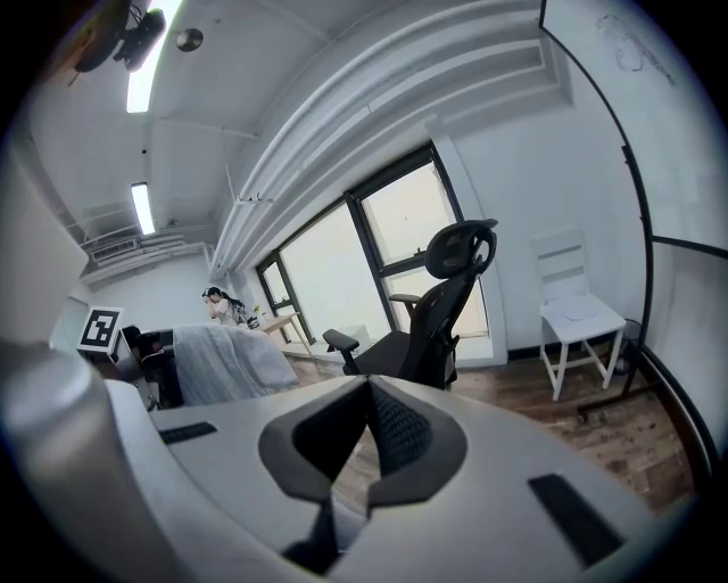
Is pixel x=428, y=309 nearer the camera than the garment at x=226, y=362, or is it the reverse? Looking at pixel x=428, y=309 and the garment at x=226, y=362, what sits nearer the lens is the garment at x=226, y=362.
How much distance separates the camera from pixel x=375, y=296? The distance between the lens and pixel x=375, y=296 is 185.2 centimeters.
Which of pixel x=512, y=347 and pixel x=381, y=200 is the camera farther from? Between pixel x=512, y=347 and pixel x=381, y=200, the object deeper in the scene is pixel x=381, y=200.
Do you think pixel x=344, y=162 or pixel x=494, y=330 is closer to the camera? Between pixel x=344, y=162 and pixel x=494, y=330, the one more in the foreground is pixel x=494, y=330.
